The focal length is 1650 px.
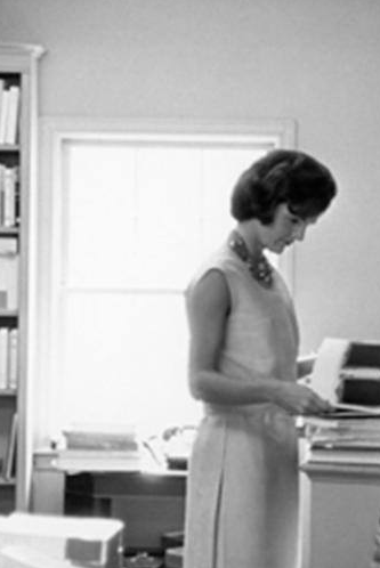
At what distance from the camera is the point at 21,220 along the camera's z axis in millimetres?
6626

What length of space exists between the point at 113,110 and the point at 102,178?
0.34 metres

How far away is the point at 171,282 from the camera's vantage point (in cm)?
716

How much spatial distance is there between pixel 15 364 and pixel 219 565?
2.55 m

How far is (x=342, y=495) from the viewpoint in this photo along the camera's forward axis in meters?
4.23

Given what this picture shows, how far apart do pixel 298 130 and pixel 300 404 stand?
114 inches

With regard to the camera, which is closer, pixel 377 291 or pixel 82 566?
pixel 82 566

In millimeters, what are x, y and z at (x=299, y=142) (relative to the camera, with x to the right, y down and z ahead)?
(464, -601, 6957)

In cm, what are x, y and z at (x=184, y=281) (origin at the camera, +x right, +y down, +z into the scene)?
(-2, -1, 718)

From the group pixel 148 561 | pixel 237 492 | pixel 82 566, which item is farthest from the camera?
pixel 148 561

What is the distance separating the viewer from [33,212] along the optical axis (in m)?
6.65

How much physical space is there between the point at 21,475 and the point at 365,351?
2505 millimetres

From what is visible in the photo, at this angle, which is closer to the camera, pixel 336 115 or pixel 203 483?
pixel 203 483

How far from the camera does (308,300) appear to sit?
22.9ft

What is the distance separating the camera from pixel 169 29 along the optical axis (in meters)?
6.97

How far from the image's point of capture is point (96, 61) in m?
6.97

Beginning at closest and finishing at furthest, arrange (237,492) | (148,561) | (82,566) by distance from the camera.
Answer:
(82,566) → (237,492) → (148,561)

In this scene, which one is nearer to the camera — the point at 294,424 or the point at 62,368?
the point at 294,424

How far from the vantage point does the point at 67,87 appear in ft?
22.9

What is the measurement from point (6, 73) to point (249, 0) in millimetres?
1092

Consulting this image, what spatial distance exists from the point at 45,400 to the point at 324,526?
303 centimetres

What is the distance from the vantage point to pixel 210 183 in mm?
7124

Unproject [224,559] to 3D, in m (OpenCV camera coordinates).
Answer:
(0.09, 0.72, 4.28)
